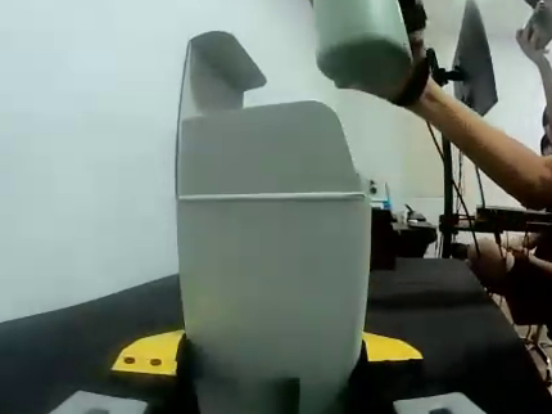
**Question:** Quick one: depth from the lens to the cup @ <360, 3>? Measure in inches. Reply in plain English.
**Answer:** From the lens, the cup @ <360, 3> is about 4.2 in away.

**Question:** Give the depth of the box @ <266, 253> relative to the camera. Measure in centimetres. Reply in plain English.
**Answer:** The depth of the box @ <266, 253> is 8.2 cm.

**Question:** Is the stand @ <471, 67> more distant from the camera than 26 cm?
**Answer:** yes

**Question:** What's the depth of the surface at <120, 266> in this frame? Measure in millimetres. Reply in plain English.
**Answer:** The estimated depth of the surface at <120, 266> from the camera is 493 mm.

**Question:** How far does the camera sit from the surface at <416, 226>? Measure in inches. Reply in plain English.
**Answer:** The surface at <416, 226> appears at a camera distance of 48.9 in.

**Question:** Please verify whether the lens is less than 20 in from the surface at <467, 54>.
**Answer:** no

